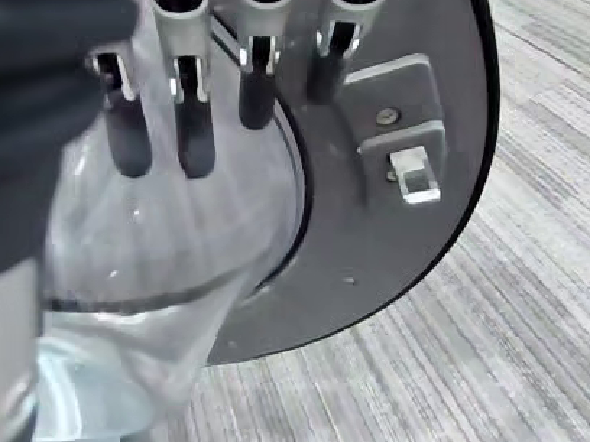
Input: Please tell me the depth of the spot at pixel (347,109) as seen from the camera. In cm, please. Roughly is fine. Number only.
Output: 20
Input: Please tell me the depth of the spot at pixel (365,78) as seen from the camera. In cm, please. Roughly is fine. Number only.
Output: 19
Input: Please tell me the depth of the spot at pixel (314,133) as seen from the camera. In cm, please. Roughly is fine. Number only.
Output: 21
Input: Please tell me the depth of the spot at pixel (64,119) as seen from the camera. In cm, please. Roughly is fine. Number only.
Output: 6
Input: Please tell me the depth of the spot at pixel (271,207) as seen from the camera. In cm, please. Roughly is fine. Number only.
Output: 23
Input: Please tell me the depth of the spot at pixel (26,436) as seen from the camera. In cm, please. Roughly is fine. Number only.
Output: 9
Input: So is the spot at pixel (409,104) further from the camera than 9 cm, would you say?
Output: yes
